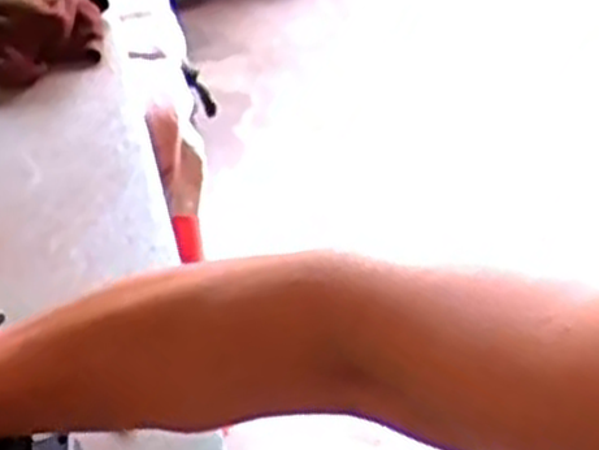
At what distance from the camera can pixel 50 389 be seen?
392 mm

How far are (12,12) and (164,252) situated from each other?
255 millimetres

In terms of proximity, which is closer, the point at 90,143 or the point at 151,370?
the point at 151,370

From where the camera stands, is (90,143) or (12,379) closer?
(12,379)

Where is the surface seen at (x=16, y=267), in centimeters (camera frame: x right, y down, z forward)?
(-18.3, 2.7, 65.7)

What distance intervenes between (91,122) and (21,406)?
409 millimetres

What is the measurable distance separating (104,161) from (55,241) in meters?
0.09

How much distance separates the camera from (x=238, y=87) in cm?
174.4

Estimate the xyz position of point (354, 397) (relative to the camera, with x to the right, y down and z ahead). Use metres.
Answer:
(0.019, 0.062, 0.363)

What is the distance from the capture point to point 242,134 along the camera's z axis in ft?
5.47

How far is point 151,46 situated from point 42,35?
0.27 m

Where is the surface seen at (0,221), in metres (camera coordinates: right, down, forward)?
(-0.202, -0.002, 0.688)

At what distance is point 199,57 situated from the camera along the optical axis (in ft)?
5.71

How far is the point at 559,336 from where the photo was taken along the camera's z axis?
0.29 meters

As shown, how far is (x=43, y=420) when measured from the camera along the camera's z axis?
1.330 ft

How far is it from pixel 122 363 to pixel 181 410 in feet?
0.10

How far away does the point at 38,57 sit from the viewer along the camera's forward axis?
0.80 m

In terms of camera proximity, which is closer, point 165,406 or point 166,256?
point 165,406

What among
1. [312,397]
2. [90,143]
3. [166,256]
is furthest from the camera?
[90,143]

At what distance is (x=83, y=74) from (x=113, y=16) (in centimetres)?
28.1

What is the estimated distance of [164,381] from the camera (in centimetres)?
38.0

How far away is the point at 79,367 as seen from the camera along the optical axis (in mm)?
383

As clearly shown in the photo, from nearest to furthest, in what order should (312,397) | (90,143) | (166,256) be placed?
(312,397)
(166,256)
(90,143)
